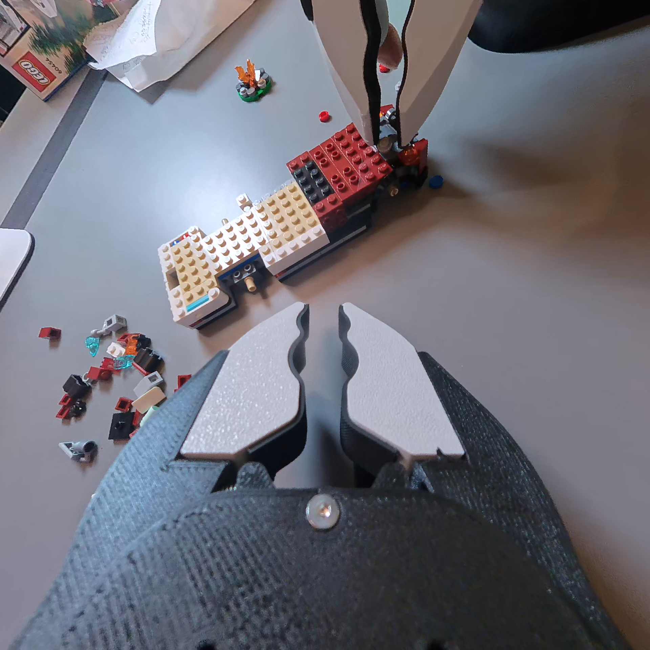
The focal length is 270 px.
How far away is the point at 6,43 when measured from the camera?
0.330 metres

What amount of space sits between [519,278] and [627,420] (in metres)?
0.073

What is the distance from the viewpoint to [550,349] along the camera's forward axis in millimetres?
126

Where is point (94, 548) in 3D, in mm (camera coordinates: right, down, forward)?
(-40, 39, 48)

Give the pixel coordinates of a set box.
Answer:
(38,52)

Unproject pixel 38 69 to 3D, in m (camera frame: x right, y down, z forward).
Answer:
(-0.374, -0.334, 0.357)

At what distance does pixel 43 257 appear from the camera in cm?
26.2

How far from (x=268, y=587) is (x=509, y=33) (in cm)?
29.5

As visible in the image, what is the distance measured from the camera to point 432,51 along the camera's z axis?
0.361 ft

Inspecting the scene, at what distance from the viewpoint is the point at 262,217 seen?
17.2cm

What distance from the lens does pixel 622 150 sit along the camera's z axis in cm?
14.4

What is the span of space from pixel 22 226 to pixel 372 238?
14.82 inches

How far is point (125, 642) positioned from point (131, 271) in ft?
0.794

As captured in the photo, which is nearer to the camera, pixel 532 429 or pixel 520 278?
pixel 532 429

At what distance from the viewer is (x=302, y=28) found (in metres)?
0.261

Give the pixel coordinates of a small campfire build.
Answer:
(253, 84)

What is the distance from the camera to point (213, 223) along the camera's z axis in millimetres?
213

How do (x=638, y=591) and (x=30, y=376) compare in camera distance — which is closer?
(x=638, y=591)

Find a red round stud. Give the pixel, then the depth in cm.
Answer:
[324, 116], 20.9 cm

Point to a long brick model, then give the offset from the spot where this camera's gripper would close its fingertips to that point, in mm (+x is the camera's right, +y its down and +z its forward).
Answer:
(274,225), offset (-31, -53, 26)

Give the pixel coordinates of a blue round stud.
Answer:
(436, 181)

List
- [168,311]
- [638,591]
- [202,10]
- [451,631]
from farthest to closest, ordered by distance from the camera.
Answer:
[202,10], [168,311], [638,591], [451,631]
